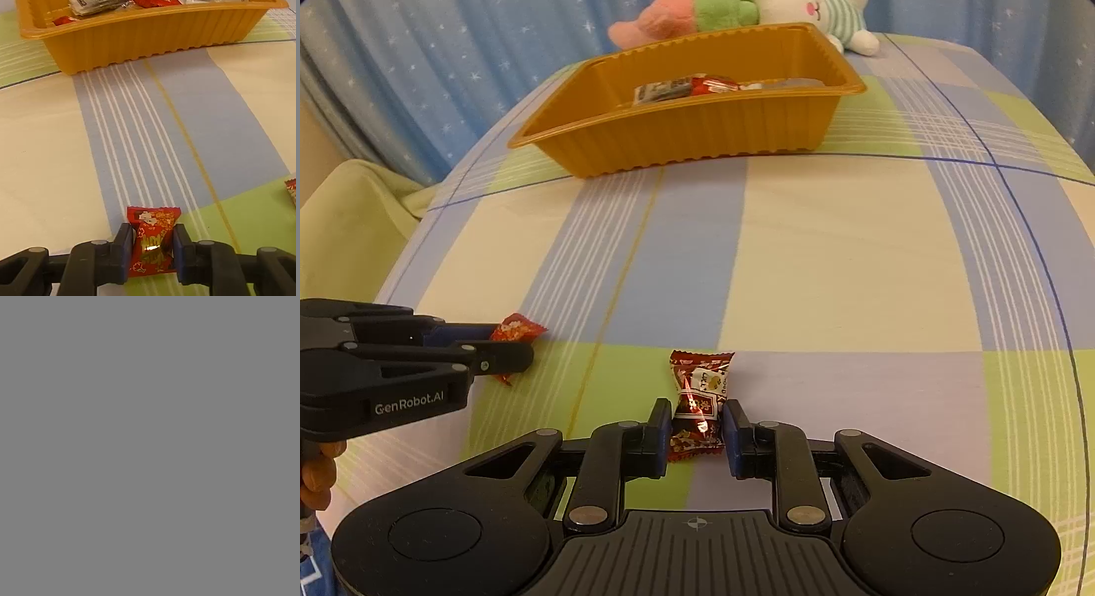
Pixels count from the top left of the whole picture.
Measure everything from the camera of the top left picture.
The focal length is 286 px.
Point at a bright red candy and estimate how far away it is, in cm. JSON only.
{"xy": [151, 244], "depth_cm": 14.8}
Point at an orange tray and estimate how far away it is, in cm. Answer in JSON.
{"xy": [161, 33], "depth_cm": 24.8}
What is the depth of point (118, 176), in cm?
20.5
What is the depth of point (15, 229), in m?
0.17
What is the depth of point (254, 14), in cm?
26.8
